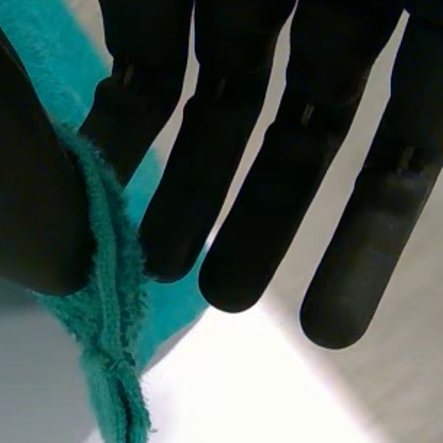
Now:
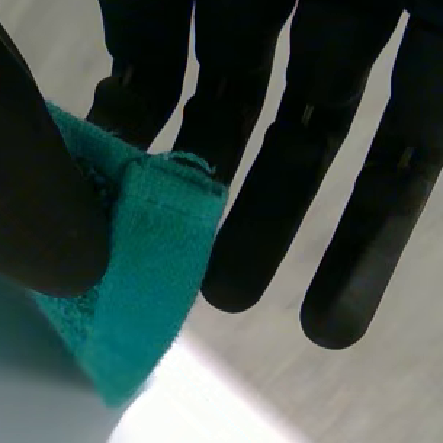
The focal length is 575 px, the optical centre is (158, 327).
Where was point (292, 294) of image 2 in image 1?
hidden
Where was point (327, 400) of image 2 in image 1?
[388, 367]
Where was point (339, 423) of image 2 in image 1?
[395, 392]
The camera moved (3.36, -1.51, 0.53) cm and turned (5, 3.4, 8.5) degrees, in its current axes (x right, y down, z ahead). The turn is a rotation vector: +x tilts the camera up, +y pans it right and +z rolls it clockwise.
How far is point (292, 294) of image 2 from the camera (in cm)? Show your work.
Same point in image 1: hidden, so can't triangulate
Depth ≈ 57.7 cm
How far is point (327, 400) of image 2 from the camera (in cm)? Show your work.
Same point in image 1: (388, 367)
Lens distortion: small
Corrected for the turn = (388, 367) rotated by (-5, -3.4, -8.5) degrees = (358, 385)
Parallax in x = 358 - 327 = 31 px
Pixels from centre = 358 - 158 = 200 px
Depth = (focal length * move right - pixels from centre * move ahead) / parallax = (575 * 3.36 - 200 * 0.53) / 31 = (1932 - 106) / 31 = 1826 / 31 = 58.9 cm
